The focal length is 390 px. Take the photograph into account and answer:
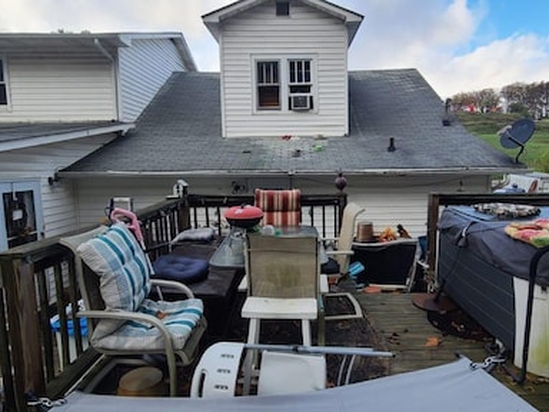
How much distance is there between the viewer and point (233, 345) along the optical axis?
75.8 inches

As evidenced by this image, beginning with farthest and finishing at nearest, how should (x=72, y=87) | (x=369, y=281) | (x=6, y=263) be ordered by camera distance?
(x=72, y=87) > (x=369, y=281) > (x=6, y=263)

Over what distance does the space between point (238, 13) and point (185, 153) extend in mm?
3091

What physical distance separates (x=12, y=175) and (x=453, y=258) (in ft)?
20.6

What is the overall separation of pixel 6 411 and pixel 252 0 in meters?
7.85

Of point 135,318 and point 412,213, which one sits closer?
point 135,318

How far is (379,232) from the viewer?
286 inches

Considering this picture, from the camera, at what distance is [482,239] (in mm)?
2876

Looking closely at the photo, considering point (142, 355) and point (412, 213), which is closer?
point (142, 355)

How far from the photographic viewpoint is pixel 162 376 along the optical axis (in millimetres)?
2108

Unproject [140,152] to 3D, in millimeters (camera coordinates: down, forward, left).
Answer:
(-1061, 7836, 2611)

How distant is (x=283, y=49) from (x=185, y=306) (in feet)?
22.7

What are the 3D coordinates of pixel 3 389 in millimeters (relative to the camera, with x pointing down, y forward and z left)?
(888, 1964, 1302)

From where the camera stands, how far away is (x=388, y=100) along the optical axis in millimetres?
9719

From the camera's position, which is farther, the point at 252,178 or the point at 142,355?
the point at 252,178

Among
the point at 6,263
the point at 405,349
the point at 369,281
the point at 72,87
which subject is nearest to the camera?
the point at 6,263

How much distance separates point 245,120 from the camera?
8.40 meters

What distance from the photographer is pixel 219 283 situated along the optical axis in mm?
3008

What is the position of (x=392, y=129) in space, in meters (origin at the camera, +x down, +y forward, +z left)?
(-1.70, 8.44, -2.64)

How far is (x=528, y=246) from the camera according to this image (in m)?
2.35

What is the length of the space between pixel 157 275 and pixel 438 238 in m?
2.80

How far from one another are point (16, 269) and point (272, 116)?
6935mm

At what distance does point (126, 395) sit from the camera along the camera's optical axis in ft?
6.60
